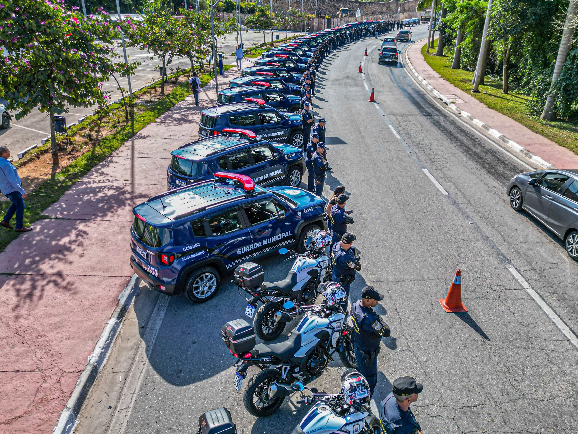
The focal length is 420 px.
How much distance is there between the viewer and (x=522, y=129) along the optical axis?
1816cm

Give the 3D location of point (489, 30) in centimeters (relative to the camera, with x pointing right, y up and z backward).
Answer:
(1051, 975, -2153)

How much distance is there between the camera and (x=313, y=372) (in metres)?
5.76

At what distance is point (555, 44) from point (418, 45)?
34562mm

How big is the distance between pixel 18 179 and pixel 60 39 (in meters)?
5.12

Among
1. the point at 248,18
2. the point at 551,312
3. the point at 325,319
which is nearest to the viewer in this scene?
the point at 325,319

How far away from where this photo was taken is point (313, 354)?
5.73m

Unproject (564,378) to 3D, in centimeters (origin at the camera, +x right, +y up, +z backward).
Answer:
(401, -234, -599)

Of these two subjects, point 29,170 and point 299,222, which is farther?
point 29,170

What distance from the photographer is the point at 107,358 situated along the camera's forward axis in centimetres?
655

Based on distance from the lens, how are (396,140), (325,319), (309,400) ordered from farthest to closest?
(396,140)
(325,319)
(309,400)

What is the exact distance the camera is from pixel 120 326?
284 inches

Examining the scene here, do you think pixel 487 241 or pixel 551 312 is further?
pixel 487 241

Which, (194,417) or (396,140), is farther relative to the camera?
(396,140)

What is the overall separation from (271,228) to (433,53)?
42162mm

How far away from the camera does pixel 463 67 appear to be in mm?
34248

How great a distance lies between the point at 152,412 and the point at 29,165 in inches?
437

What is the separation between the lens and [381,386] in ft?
19.2

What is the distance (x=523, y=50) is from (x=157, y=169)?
19573 mm

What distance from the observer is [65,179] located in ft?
41.9

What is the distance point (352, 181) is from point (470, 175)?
404cm

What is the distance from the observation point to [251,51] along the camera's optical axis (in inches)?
1634

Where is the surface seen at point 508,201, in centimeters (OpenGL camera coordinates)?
(615, 43, -1153)
